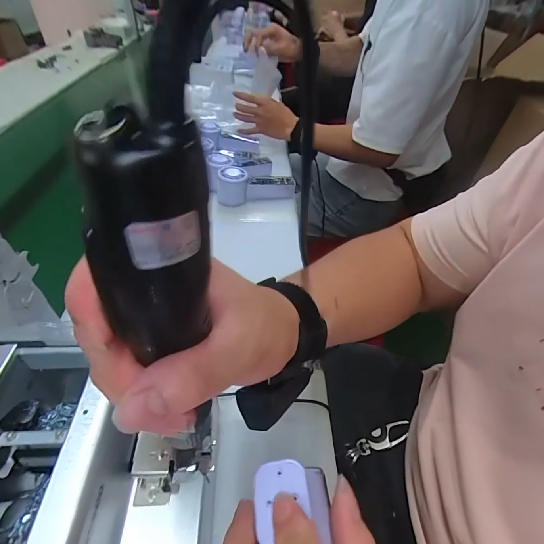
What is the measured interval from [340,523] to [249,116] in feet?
2.702

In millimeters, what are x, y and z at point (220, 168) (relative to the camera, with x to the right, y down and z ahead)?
(-100, -201, 612)

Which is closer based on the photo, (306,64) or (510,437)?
(510,437)

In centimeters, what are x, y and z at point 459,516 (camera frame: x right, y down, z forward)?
(14.3, 18.6, 24.0)

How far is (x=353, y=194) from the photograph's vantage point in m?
0.838

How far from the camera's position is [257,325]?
159 millimetres

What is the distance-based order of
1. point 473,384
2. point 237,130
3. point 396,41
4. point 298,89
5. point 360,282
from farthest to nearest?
point 298,89
point 237,130
point 396,41
point 360,282
point 473,384

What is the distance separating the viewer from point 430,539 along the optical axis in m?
0.282

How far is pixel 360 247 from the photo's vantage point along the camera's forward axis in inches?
12.95

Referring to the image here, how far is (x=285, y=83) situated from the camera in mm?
993

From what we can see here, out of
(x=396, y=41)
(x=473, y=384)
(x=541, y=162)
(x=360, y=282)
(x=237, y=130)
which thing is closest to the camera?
(x=541, y=162)

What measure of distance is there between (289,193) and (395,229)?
1.123 ft

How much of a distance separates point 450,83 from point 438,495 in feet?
2.165

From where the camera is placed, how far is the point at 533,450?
21.3 centimetres

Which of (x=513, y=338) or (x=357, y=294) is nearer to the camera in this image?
(x=513, y=338)

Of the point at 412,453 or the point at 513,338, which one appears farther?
the point at 412,453

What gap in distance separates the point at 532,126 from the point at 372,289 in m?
1.107

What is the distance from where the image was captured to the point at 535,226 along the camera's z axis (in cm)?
21.3

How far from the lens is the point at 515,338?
0.225m

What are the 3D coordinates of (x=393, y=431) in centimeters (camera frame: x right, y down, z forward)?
(14.6, 19.2, 37.9)

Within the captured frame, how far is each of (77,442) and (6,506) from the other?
0.351 ft

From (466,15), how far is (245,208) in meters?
0.467

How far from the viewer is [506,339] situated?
23.2cm
